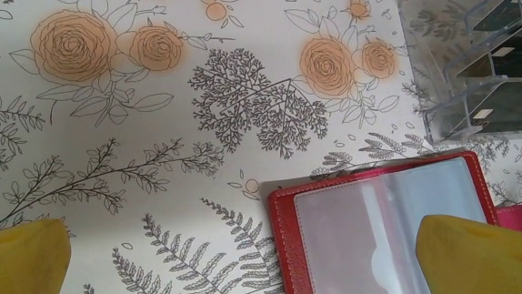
From the tips of the fingers, how far forward along the approach axis is the card holder seen at (379, 249)? [cm] Number only. 7.2
How do I reposition the tool tip sideways and up or down so it's aimed at the card holder seen at (379, 249)? [cm] Number only. Count left and up as positive. -7.8, -8.7
